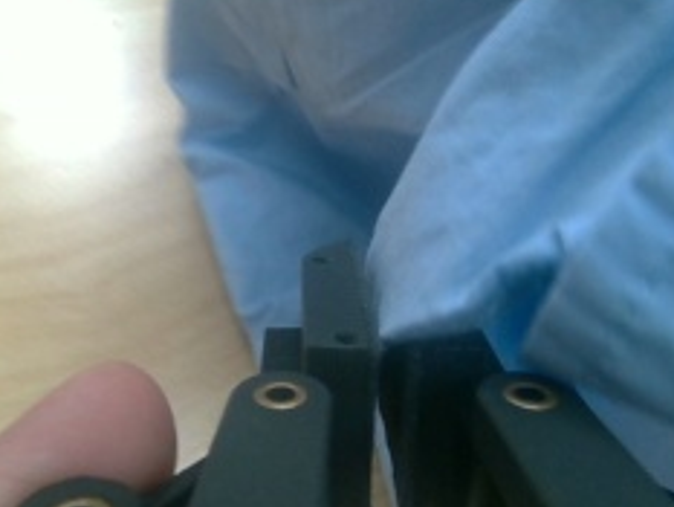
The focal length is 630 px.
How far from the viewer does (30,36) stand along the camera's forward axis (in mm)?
270

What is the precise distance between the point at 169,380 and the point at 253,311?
0.104 ft

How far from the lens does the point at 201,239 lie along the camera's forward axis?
0.695ft

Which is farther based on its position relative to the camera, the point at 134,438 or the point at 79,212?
the point at 79,212

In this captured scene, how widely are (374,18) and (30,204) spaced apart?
0.435 ft

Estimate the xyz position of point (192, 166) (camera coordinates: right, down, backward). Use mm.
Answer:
(-50, -30, -214)

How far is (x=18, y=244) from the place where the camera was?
19.7 centimetres

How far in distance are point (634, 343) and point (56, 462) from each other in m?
0.066

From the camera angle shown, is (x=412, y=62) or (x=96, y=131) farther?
(x=96, y=131)

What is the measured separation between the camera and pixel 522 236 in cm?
8.2

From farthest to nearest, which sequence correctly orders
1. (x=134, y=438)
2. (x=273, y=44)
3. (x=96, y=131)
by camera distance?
1. (x=96, y=131)
2. (x=273, y=44)
3. (x=134, y=438)

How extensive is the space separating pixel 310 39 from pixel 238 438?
0.405ft

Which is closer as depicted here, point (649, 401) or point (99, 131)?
point (649, 401)

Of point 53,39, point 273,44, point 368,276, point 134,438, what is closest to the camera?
point 134,438

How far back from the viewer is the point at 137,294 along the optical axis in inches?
7.60

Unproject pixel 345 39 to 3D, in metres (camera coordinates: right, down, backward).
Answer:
(0.002, -0.053, -0.157)

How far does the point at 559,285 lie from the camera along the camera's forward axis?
7.6 centimetres

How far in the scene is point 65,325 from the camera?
18.1 centimetres

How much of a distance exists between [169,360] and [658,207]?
14.3 cm

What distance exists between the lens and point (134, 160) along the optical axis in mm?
231

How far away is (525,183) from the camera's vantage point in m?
0.083

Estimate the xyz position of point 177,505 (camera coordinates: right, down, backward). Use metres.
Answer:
(-0.017, 0.027, -0.066)
